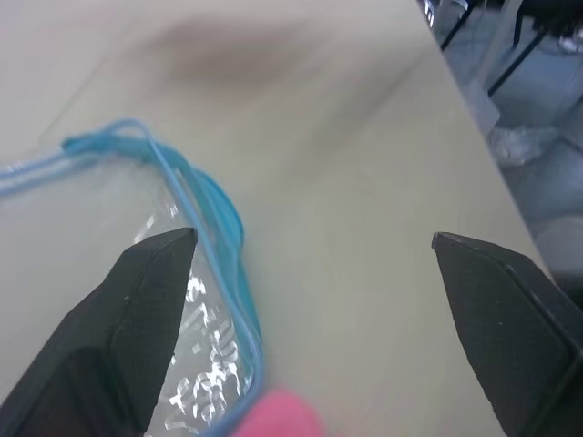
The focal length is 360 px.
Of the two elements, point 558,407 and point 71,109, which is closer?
point 558,407

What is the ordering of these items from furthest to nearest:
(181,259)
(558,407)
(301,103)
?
(301,103) → (181,259) → (558,407)

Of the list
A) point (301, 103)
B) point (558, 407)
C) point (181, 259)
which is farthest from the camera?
point (301, 103)

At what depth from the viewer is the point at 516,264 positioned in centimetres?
7.2

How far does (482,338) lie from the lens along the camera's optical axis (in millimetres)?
75

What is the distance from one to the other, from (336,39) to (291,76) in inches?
3.69

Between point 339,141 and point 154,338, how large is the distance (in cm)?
23.7

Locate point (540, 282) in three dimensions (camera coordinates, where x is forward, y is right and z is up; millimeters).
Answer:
(67, 48, -12)

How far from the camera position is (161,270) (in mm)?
75

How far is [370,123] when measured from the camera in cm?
29.8

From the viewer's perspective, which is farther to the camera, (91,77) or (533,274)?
(91,77)

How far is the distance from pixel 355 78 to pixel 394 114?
6.6 cm

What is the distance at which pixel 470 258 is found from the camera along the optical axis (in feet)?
0.275

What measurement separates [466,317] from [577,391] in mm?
28

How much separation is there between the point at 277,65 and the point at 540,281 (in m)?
0.354

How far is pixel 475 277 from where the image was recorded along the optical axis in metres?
0.081

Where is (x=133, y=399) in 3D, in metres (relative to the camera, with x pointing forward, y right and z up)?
(0.065, -0.029, -0.033)

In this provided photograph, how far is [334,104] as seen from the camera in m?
0.318

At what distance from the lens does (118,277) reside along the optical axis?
6.8cm

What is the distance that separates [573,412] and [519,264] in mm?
27

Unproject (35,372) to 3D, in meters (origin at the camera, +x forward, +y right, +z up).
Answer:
(0.055, -0.039, -0.024)

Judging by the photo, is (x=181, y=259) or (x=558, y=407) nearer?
(x=558, y=407)

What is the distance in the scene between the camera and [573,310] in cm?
6.1
